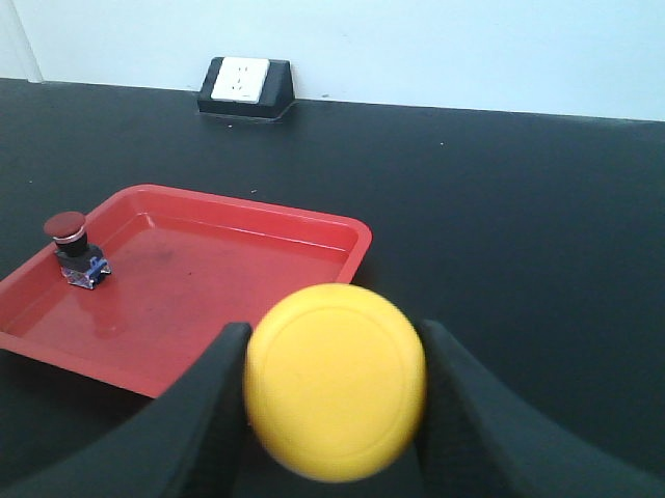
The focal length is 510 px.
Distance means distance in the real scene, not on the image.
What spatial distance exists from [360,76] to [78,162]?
1.531 ft

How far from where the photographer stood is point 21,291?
51.7 cm

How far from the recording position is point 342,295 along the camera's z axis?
113 millimetres

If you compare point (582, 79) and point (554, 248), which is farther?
point (582, 79)

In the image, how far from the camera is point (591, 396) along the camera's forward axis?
1.333 ft

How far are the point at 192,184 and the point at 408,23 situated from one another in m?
0.41

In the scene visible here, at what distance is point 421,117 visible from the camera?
83.3 centimetres

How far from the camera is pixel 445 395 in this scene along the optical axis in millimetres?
90

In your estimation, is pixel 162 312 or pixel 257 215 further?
pixel 257 215

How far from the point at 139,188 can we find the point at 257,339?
58.8 centimetres

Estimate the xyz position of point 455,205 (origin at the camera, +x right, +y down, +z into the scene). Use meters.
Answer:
(0.152, -0.033, 0.628)

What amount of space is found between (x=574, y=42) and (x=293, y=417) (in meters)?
0.81

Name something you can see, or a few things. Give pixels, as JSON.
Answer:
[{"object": "yellow-cap switch", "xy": [335, 399]}]

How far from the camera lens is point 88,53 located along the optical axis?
3.336ft

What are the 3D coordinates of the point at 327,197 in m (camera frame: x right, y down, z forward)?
(-0.004, -0.046, 0.659)

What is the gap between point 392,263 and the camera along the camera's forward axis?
54.7 cm

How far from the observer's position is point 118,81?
1034 mm

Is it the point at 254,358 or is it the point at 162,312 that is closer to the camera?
the point at 254,358
